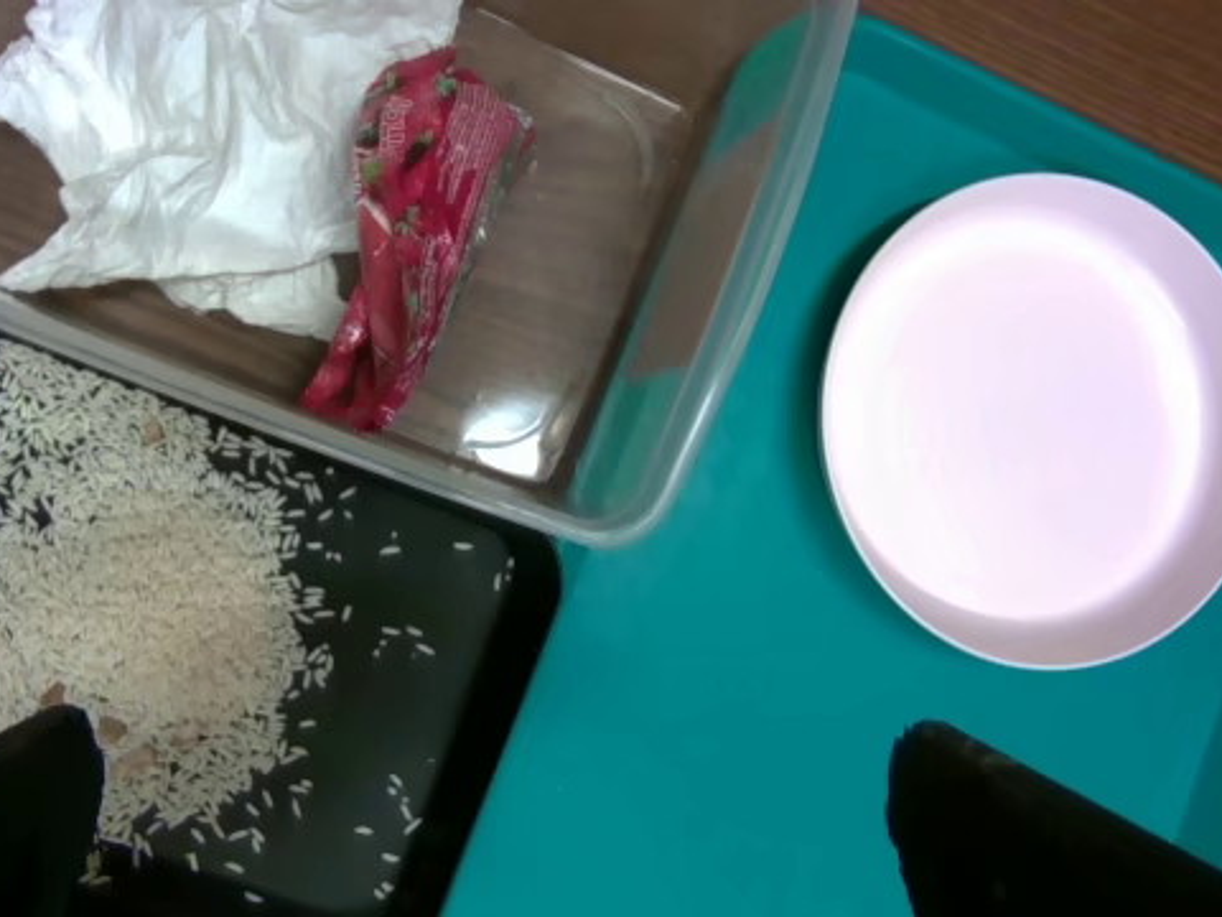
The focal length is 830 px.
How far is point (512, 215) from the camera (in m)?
0.308
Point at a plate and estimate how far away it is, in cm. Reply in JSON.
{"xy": [1047, 416], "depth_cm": 32.7}
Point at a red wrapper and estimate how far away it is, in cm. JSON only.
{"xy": [441, 138], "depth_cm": 26.1}
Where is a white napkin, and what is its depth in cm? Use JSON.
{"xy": [182, 100], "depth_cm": 25.8}
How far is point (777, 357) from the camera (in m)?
0.318
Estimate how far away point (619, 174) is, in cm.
31.3
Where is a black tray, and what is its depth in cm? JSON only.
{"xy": [413, 711], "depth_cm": 29.9}
